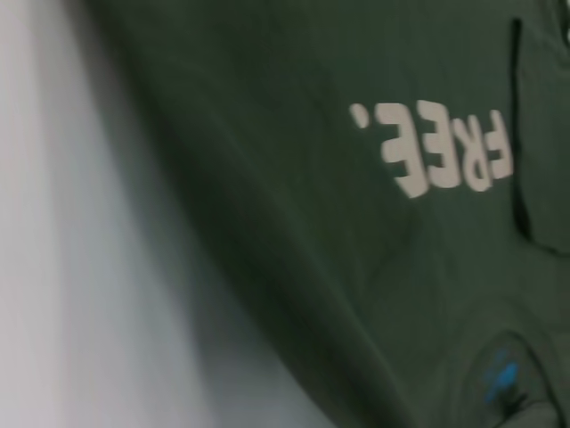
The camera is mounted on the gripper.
Looking at the surface at (46, 335) and the surface at (186, 217), the camera sits closer to the surface at (46, 335).
Measured point to point, the surface at (46, 335) and the surface at (77, 144) are 6.1 cm apart.
Looking through the camera, the surface at (78, 23) is about 18.5 cm away.
The depth at the surface at (47, 221) is 16.7 cm.
The range from the camera to the surface at (89, 309) is 17.1 cm.
The surface at (77, 144) has a depth from the camera of 17.7 cm.
